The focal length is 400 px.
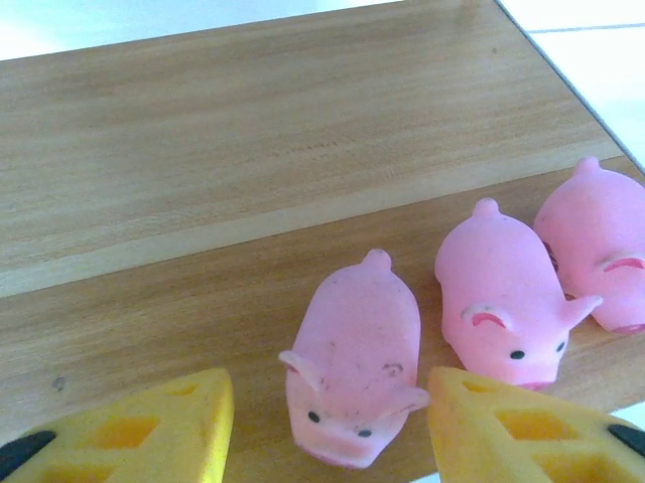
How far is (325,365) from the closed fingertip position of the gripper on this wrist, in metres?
0.01

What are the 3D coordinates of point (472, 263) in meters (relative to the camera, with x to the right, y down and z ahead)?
(0.038, 0.006, 0.101)

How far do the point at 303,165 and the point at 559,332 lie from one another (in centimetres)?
9.6

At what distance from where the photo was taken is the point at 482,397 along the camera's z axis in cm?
7.4

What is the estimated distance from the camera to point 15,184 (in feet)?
0.46

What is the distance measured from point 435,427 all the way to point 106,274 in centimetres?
10.5

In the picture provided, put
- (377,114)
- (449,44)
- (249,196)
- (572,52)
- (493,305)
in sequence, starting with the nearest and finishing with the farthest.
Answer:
(493,305)
(249,196)
(377,114)
(449,44)
(572,52)

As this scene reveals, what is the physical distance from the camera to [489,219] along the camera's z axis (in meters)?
0.11

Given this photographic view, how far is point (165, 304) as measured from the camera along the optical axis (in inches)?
4.70

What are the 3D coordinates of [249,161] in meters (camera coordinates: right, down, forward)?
(-0.027, -0.029, 0.147)

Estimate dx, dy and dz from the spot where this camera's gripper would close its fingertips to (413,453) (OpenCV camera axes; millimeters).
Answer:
(21, 19, 7)

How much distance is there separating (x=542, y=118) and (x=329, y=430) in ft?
0.48

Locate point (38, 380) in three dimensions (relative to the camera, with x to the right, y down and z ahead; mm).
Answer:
(-78, 39, 108)

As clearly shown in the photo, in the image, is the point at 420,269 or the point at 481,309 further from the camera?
the point at 420,269

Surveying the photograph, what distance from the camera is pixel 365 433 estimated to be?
3.31 inches

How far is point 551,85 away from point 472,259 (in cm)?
11.7

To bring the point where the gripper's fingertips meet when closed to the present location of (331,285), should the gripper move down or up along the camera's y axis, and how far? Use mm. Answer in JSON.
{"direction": "up", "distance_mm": 24}

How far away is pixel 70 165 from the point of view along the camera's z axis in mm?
144

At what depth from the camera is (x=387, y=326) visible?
0.300 ft

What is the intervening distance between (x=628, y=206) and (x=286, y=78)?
13.1 cm

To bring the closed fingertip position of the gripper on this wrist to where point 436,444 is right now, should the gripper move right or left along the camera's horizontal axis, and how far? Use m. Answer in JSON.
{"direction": "right", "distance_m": 0.024}

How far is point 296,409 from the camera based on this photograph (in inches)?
3.54

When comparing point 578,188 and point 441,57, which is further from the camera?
point 441,57

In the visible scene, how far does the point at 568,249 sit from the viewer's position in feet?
0.37

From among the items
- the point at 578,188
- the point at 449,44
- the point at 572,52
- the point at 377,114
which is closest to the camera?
the point at 578,188

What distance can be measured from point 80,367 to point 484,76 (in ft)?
0.61

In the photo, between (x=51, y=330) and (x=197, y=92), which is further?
(x=197, y=92)
